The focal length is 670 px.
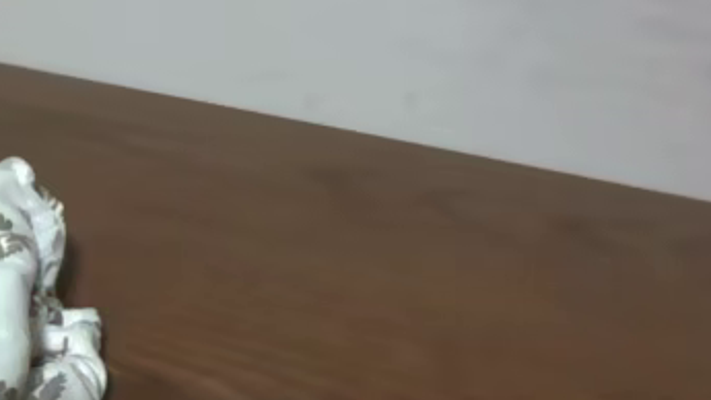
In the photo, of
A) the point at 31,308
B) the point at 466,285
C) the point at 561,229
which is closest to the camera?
the point at 31,308

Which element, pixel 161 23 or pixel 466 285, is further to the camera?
pixel 161 23

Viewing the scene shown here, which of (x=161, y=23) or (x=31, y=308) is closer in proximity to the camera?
(x=31, y=308)

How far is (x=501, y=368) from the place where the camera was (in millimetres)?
375

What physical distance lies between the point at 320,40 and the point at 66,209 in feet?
0.868

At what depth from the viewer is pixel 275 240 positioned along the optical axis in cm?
43.8

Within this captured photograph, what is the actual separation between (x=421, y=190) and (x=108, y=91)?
0.292 meters

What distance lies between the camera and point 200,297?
371mm

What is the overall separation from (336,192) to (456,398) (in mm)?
209

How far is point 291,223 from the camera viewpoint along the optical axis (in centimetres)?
46.0

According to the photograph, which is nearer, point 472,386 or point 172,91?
point 472,386

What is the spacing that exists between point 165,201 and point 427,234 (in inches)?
7.32

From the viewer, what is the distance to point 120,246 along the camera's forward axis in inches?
15.58

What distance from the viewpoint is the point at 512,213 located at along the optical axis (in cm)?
53.7

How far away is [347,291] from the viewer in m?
0.404

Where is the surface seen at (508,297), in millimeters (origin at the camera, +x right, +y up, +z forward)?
(96, -63, 436)

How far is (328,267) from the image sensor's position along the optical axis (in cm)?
42.5

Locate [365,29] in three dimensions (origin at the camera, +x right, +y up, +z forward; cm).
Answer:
(0.7, 14.2, 57.3)

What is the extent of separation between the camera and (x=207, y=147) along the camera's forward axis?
1.754ft

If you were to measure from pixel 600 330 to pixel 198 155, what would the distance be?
1.022ft

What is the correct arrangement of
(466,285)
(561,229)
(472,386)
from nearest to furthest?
1. (472,386)
2. (466,285)
3. (561,229)

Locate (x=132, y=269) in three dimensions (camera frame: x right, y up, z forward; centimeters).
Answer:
(-13.1, -4.0, 38.1)

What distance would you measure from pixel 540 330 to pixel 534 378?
1.79 inches
